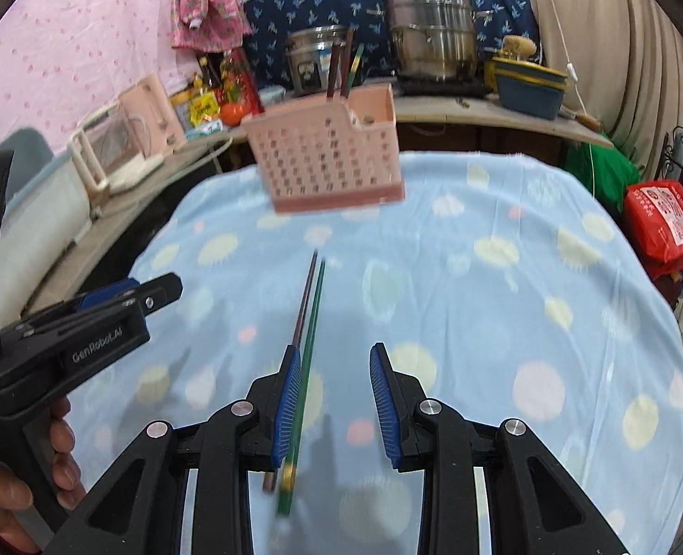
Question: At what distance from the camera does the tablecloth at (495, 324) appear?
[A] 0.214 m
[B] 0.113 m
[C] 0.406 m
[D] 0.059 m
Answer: [A] 0.214 m

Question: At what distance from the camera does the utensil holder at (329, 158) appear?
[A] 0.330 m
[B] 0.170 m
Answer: [A] 0.330 m

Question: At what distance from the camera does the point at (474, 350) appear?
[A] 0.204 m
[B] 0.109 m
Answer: [A] 0.204 m

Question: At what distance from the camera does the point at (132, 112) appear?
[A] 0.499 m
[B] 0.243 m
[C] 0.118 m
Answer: [A] 0.499 m

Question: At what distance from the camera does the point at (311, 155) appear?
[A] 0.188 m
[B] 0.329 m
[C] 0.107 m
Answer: [B] 0.329 m

